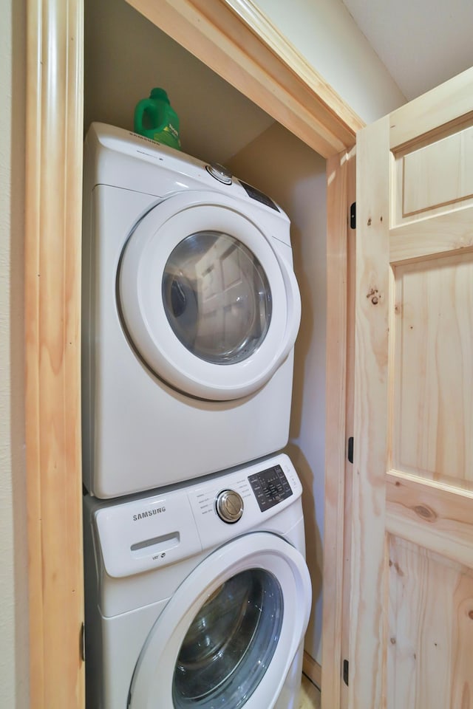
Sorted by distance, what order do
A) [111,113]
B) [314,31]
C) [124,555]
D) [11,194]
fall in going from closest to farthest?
[11,194] < [124,555] < [314,31] < [111,113]

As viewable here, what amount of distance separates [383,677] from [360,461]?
0.58 meters

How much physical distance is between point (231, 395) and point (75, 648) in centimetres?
50

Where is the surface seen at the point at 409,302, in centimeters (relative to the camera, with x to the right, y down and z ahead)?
(46, -14, 74)

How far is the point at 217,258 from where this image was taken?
2.67 feet

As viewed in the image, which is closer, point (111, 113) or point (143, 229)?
point (143, 229)

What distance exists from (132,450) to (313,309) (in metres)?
0.82

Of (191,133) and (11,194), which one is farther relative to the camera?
(191,133)

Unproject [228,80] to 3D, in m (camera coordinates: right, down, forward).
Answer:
(-0.02, -0.66, 0.67)

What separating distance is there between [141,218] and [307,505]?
1.14 m

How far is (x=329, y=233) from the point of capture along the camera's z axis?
97cm

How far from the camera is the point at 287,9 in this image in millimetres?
680

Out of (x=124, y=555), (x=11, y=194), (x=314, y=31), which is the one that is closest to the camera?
(x=11, y=194)

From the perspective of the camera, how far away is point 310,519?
1.08 metres

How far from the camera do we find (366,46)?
927 mm

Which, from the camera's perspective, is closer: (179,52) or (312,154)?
(179,52)

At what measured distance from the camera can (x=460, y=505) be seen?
645 mm

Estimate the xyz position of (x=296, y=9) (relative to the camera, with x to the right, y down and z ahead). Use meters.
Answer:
(0.15, -0.88, 0.71)

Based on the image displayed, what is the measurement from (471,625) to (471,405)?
509 millimetres

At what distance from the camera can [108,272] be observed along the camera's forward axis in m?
0.59

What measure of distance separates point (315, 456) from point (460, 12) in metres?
1.47

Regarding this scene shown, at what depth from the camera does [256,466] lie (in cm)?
84

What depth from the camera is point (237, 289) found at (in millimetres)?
864
